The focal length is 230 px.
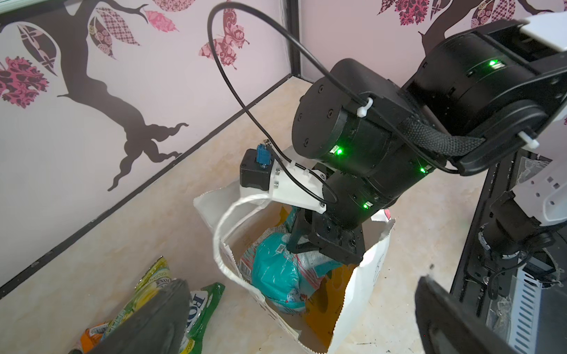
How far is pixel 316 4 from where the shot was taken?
2.398 feet

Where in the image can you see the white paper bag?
(362,286)

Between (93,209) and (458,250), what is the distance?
86.2 centimetres

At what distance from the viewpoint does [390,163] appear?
188 mm

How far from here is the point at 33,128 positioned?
1.568ft

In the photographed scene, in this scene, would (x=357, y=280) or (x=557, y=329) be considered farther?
(x=557, y=329)

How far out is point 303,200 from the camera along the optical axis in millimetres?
237

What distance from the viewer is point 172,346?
0.09 meters

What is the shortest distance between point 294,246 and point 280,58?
0.78 metres

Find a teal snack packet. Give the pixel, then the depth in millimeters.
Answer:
(275, 271), 303 millimeters

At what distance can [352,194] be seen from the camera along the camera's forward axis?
22.0cm

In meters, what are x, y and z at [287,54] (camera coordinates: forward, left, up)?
(0.908, -0.021, 0.464)

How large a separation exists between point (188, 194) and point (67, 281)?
0.905 feet

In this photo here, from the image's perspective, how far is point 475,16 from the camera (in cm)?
48.6

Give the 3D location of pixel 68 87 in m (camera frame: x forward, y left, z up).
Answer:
(0.488, 0.429, 0.169)

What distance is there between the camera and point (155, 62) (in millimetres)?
582

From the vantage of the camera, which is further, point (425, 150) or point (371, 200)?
point (371, 200)

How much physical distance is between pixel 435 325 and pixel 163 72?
0.71 metres

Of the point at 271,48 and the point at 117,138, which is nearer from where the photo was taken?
the point at 117,138
